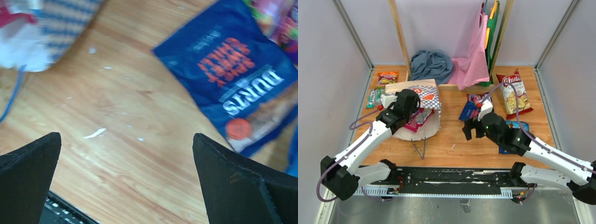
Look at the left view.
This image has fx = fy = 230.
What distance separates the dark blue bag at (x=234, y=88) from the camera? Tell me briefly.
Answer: Somewhere near 299 mm.
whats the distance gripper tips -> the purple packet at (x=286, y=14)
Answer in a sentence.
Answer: The gap is 288 mm.
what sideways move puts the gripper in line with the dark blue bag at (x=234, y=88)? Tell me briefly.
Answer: Maybe 139 mm right.
